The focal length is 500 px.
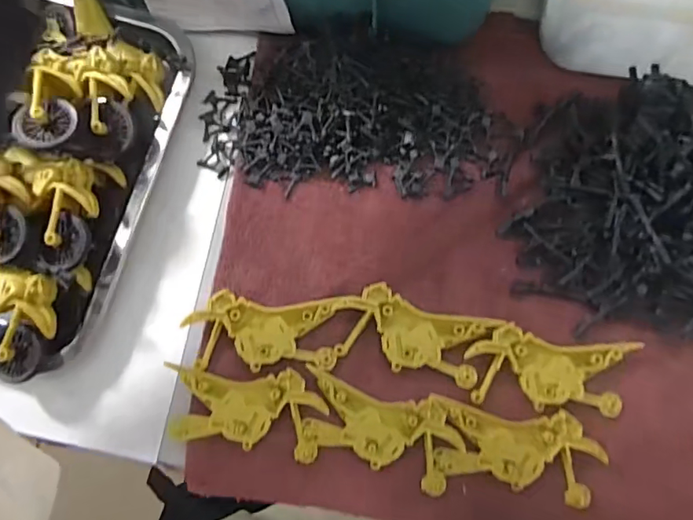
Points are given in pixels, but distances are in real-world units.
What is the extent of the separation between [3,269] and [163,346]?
110mm

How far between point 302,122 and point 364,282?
0.384 ft

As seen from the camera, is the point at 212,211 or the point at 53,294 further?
the point at 212,211

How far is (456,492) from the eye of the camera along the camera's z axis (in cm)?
31.8

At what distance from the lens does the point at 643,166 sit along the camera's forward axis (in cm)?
32.6

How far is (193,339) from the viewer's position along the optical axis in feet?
1.139

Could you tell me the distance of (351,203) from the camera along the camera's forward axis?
35.1 centimetres

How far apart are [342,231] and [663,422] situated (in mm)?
242

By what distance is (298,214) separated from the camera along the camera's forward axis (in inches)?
13.89

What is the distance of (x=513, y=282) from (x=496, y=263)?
0.017m

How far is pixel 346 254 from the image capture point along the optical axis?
1.126 feet

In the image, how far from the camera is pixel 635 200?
1.050 feet

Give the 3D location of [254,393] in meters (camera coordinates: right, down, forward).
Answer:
(-0.059, 0.086, 0.324)

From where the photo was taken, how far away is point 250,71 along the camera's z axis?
0.370 meters

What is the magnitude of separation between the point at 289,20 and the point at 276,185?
115 mm

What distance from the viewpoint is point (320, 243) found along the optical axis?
0.348 m

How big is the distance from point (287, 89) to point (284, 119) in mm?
22

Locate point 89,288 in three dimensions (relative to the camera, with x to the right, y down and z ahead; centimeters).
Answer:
(-17.2, 1.9, 33.9)

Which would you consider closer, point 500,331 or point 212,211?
point 500,331

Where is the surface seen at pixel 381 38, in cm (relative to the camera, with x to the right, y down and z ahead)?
(2.4, -15.2, 34.5)
